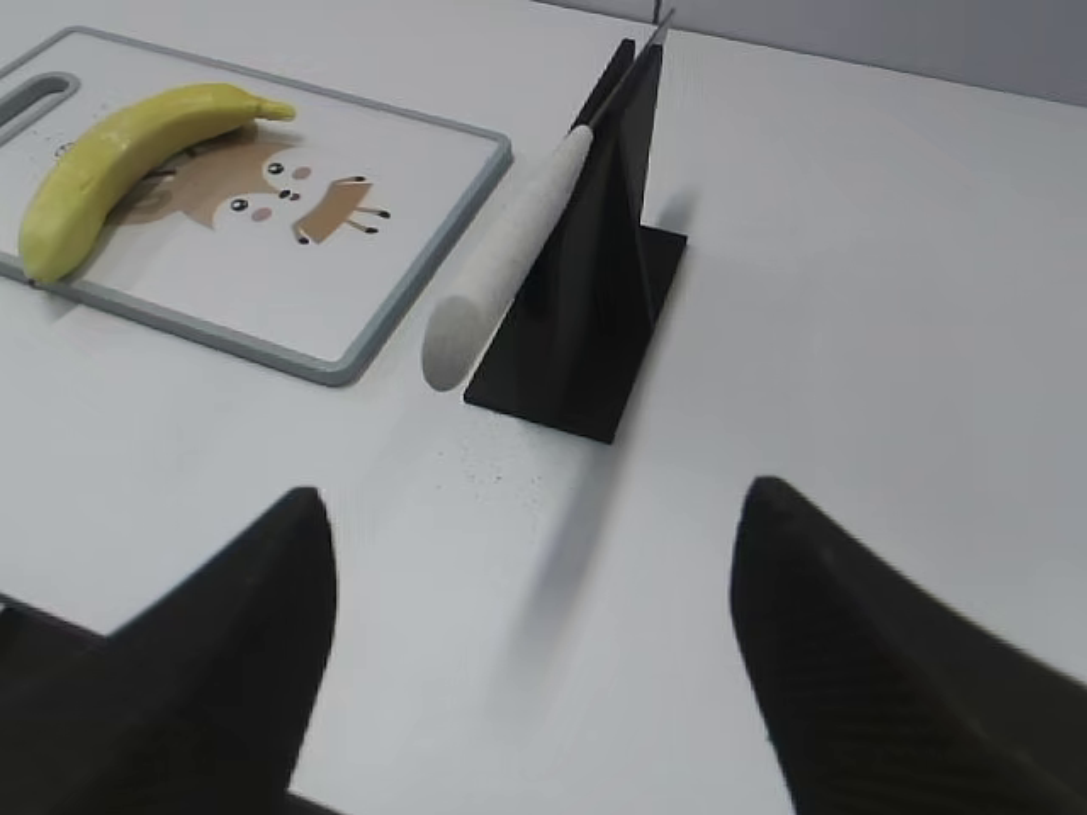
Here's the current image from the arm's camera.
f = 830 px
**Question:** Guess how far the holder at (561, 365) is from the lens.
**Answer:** 15.4 in.

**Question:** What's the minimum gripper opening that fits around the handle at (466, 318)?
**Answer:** 0.7 in.

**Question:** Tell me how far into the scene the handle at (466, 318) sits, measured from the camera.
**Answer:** 9.9 in.

